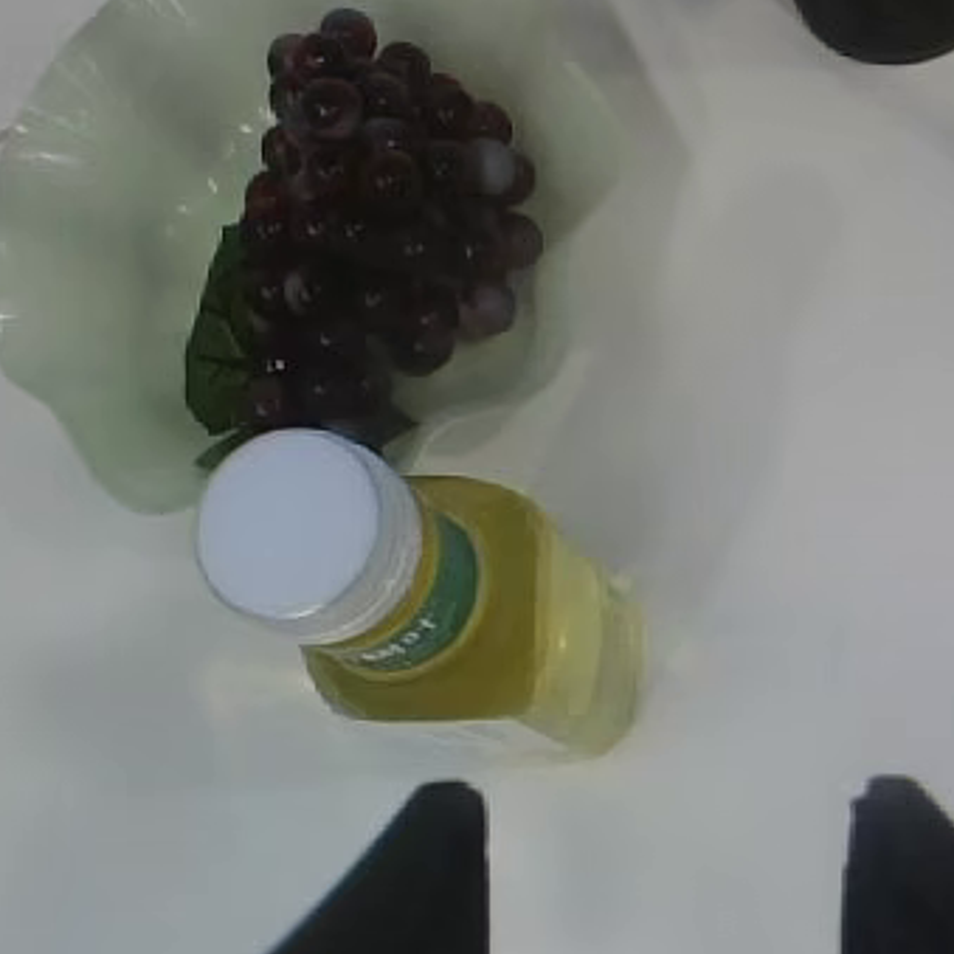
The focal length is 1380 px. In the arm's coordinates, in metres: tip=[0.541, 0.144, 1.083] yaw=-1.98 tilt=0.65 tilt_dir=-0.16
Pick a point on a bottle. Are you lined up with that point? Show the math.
Bottle: at (434, 609)
Going straight down, the gripper lands at: (838, 883)
Error right in the image ≈ -0.076 m
Error up in the image ≈ 0.055 m
Image right, in the arm's axes = (cos(yaw), sin(yaw)) = (cos(-1.98), sin(-1.98)) = (-0.398, -0.917)
Image up, in the arm's axes = (-sin(yaw), cos(yaw)) = (0.917, -0.398)
Move = error right · image right + error up · image up = -0.076 · (-0.398, -0.917) + 0.055 · (0.917, -0.398) = (0.081, 0.048) m
Target = tip + move = (0.541, 0.144) + (0.081, 0.048) = (0.622, 0.192) m
Length of the move = √(0.081² + 0.048²) = 0.094 m
Lined up (within 0.02 m)? 0.094 ≥ 0.02, so no
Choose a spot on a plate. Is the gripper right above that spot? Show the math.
Plate: at (91, 220)
Going straight down, the gripper lands at: (838, 883)
Error right in the image ≈ -0.256 m
Error up in the image ≈ 0.227 m
Image right, in the arm's axes = (cos(yaw), sin(yaw)) = (cos(-1.98), sin(-1.98)) = (-0.398, -0.917)
Image up, in the arm's axes = (-sin(yaw), cos(yaw)) = (0.917, -0.398)
Move = error right · image right + error up · image up = -0.256 · (-0.398, -0.917) + 0.227 · (0.917, -0.398) = (0.310, 0.144) m
Target = tip + move = (0.541, 0.144) + (0.310, 0.144) = (0.851, 0.288) m
Length of the move = √(0.310² + 0.144²) = 0.342 m
Lined up (within 0.02 m)? 0.342 ≥ 0.02, so no
